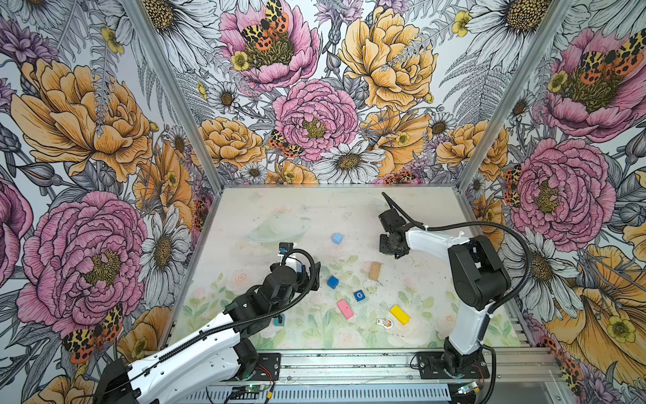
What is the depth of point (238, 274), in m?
0.95
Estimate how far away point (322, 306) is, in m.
0.87
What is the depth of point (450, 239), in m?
0.59
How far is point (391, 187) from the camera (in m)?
1.27
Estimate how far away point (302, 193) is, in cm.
122.0
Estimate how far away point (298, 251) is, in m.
0.63
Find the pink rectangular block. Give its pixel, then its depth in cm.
(344, 305), 86.4 cm
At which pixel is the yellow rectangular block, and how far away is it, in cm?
(396, 308), 85.9 cm
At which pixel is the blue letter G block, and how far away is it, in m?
(359, 295), 0.882 m
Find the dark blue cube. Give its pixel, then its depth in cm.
(332, 282), 91.3 cm
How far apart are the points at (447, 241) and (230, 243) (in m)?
0.81
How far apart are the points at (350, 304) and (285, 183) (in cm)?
67.3
